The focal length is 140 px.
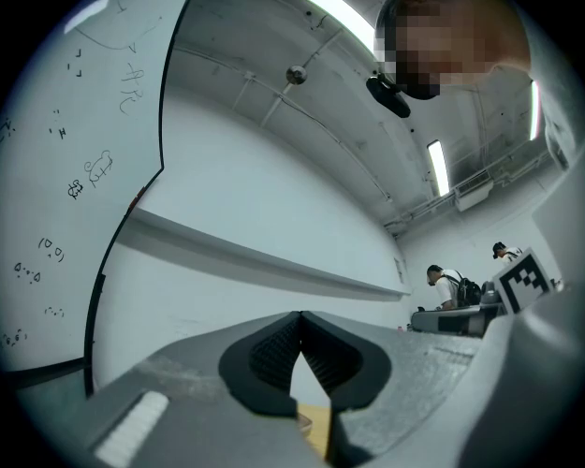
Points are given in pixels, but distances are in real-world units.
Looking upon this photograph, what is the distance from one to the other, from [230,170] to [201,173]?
0.21 meters

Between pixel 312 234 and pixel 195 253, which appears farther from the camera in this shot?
pixel 312 234

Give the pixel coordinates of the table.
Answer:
(316, 431)

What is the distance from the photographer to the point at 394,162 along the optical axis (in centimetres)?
196.7

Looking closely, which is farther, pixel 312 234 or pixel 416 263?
pixel 416 263

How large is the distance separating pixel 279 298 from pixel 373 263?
1437 millimetres

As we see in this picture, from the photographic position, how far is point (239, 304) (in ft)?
2.36

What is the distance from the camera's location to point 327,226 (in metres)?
1.34

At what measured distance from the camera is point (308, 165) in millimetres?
1764

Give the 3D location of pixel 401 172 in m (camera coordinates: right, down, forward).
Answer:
(1.997, -1.154, 2.102)

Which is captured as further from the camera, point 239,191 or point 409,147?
point 409,147

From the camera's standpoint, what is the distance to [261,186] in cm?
101.3

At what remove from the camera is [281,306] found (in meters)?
0.87

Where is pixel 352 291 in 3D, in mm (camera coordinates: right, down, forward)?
(665, 641, 1426)

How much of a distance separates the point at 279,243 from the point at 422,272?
3761mm

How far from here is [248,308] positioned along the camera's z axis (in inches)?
29.16

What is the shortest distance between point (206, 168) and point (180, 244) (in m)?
0.49

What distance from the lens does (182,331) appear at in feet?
1.59
